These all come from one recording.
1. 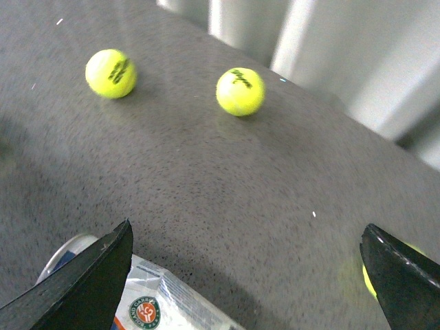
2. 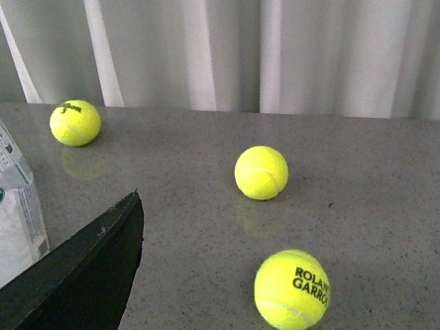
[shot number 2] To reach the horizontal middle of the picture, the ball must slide left.
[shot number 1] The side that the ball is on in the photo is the left.
